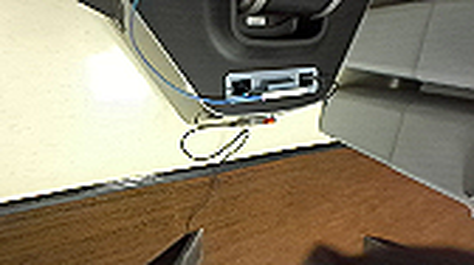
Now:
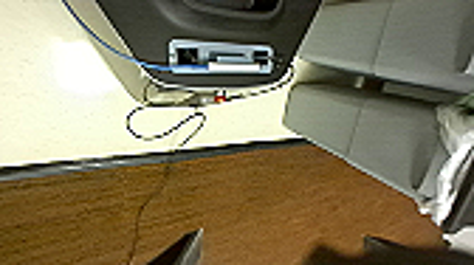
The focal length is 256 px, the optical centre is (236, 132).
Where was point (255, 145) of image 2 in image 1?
[292, 151]
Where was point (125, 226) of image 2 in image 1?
[176, 235]
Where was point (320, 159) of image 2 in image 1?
[357, 160]
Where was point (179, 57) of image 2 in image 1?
[235, 89]
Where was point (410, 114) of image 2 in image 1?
[459, 118]
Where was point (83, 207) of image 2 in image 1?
[140, 219]
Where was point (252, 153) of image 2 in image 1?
[290, 160]
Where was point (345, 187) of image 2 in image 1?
[384, 187]
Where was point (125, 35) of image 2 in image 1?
[189, 76]
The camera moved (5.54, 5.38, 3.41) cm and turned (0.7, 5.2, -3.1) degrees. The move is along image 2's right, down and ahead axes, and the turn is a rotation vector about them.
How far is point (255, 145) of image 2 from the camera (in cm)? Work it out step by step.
Match in image 1: (292, 151)
Lens distortion: small
Corrected for the turn = (292, 151) rotated by (-0.7, -5.2, 3.1) degrees = (267, 156)
Shift in x = 267 − 255 = 12 px
Pixels from centre = 267 − 236 = 31 px
Depth = (focal length × move right − pixels from centre × move ahead) / shift = (256 × 5.54 − 31 × 3.41) / 12 = (1418.24 − 105.71) / 12 = 1312.53 / 12 = 109.4 cm
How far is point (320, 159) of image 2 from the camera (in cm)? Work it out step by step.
Match in image 1: (357, 160)
Lens distortion: small
Corrected for the turn = (357, 160) rotated by (-0.7, -5.2, 3.1) degrees = (328, 168)
Shift in y = 168 − 159 = 9 px, too small to triangulate
Depth ≈ 134.8 cm
